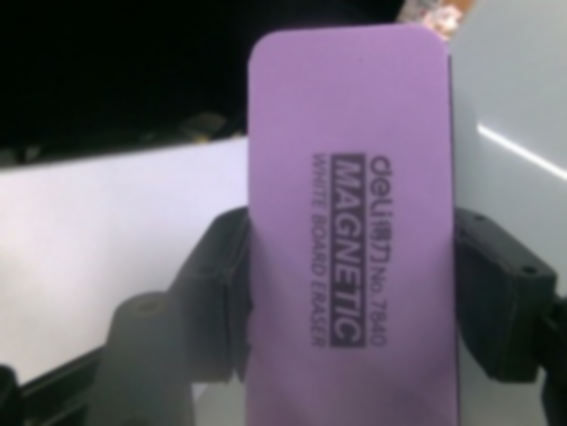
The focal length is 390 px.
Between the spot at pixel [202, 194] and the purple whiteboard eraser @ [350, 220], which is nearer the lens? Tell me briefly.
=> It looks like the purple whiteboard eraser @ [350, 220] is nearer.
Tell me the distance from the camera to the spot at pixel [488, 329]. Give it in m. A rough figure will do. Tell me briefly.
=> 0.07 m from the camera.
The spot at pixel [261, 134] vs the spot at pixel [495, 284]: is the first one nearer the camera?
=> no
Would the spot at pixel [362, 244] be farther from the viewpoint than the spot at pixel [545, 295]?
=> yes
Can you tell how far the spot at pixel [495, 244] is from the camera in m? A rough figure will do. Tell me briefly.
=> Maybe 0.08 m.
